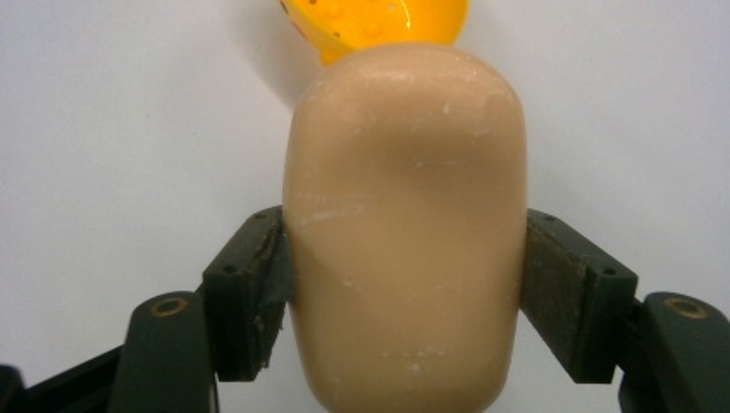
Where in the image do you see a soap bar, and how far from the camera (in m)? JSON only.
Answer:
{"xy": [405, 224], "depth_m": 0.077}

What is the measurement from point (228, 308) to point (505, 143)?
0.062m

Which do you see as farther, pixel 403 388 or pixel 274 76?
pixel 274 76

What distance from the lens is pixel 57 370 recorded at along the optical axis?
159mm

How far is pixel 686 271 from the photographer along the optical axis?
0.168 m

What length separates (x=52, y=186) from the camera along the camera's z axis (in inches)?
7.13

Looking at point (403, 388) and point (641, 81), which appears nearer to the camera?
point (403, 388)

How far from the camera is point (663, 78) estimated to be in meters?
0.196

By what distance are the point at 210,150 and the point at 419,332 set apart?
14.7 cm

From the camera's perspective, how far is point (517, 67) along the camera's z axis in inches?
7.77

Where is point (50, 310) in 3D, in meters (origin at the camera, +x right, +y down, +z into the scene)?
(-0.140, 0.047, 0.166)

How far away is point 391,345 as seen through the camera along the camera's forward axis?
80 millimetres

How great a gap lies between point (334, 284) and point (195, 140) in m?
0.141

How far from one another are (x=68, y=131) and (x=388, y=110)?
0.195 m

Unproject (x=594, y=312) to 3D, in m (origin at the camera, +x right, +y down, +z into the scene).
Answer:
(0.042, 0.019, 0.067)

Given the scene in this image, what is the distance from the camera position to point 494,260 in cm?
8.1

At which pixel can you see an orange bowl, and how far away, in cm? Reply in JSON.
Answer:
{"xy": [379, 21], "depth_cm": 13.1}

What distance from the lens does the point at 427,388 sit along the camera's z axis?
81 mm

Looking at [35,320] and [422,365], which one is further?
[35,320]
